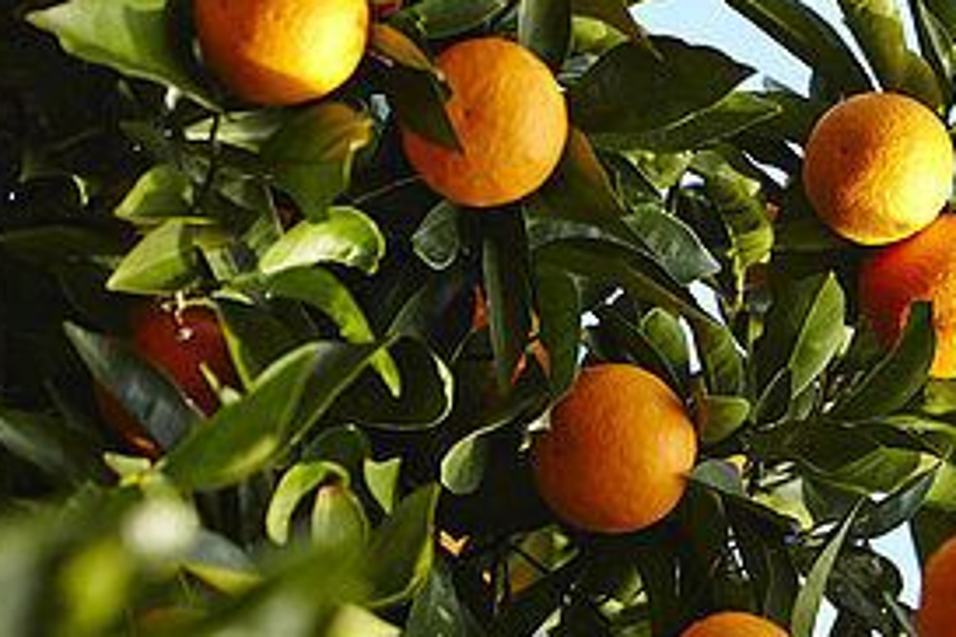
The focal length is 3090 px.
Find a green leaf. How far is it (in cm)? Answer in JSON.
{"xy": [267, 418], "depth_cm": 108.9}
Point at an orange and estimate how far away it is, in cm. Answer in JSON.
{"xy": [281, 15], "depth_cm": 119.4}
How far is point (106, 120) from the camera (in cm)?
127.2
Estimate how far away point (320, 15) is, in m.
1.20
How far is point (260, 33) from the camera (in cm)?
119.3
